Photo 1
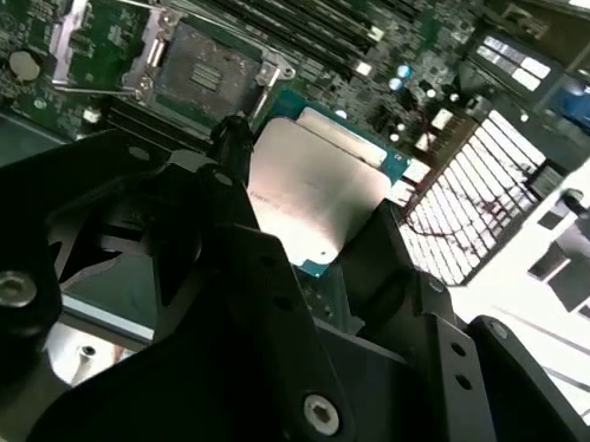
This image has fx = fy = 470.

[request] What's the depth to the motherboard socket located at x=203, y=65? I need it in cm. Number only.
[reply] 30.8
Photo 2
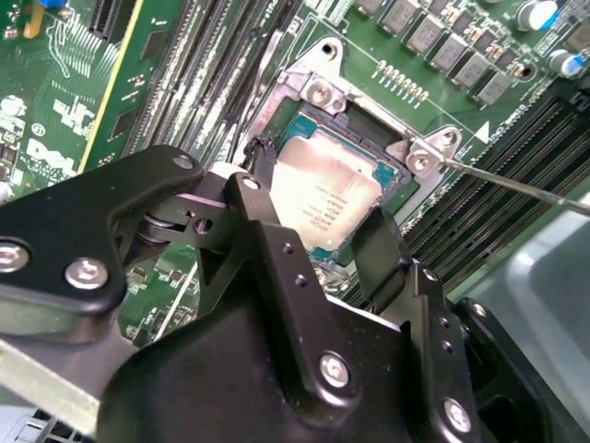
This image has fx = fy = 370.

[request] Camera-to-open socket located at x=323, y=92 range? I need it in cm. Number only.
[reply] 12.8
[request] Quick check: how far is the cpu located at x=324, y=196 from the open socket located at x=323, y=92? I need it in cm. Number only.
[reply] 4.1
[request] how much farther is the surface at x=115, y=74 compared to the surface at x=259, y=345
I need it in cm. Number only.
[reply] 3.3
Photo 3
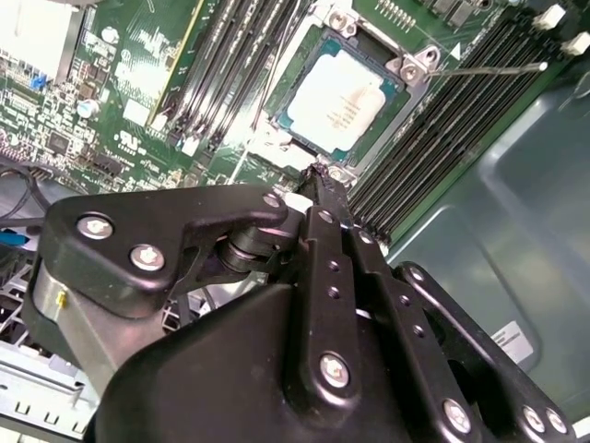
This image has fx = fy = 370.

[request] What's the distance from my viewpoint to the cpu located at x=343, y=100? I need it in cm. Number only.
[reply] 19.9
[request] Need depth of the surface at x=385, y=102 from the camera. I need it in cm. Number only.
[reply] 20.1
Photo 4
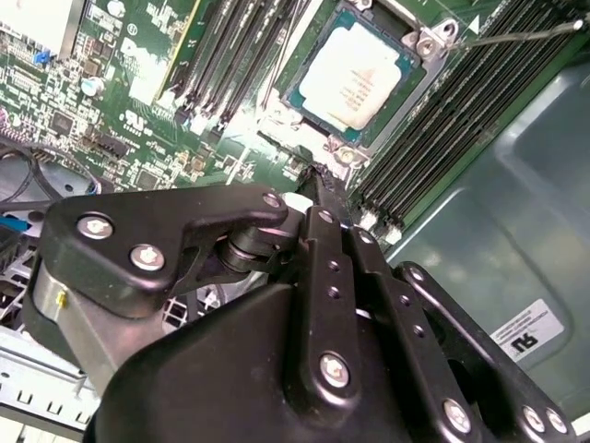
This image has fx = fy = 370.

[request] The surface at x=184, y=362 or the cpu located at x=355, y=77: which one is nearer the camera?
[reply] surface at x=184, y=362
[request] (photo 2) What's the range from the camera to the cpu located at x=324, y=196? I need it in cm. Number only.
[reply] 14.9
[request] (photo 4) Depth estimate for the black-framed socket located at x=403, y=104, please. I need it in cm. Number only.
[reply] 20.4
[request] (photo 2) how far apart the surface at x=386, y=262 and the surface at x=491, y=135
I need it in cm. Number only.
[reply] 6.5
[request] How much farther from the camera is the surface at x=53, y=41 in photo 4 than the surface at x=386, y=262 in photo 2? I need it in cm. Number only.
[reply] 5.7
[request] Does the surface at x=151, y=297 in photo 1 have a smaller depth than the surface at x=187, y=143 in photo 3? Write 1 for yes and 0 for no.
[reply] 0
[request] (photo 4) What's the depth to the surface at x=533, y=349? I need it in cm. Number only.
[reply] 13.5
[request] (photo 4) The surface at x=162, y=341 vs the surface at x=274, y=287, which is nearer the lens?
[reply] surface at x=162, y=341
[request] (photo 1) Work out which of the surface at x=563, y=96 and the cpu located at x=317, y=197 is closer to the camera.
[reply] cpu located at x=317, y=197
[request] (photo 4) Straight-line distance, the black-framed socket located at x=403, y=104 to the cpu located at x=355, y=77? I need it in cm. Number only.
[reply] 3.3
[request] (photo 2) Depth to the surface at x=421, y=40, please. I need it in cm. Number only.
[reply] 11.8
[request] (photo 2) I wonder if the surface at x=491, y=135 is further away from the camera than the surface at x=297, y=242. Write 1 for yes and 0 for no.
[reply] 1
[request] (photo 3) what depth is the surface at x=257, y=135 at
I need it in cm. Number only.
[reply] 21.3
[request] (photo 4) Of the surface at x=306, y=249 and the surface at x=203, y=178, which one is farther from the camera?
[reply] surface at x=203, y=178
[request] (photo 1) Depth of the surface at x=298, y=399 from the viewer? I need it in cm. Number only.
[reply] 6.4
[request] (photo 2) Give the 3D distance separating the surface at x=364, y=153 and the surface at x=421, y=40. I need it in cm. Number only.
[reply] 4.3
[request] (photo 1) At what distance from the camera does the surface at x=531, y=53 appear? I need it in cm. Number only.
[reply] 23.5
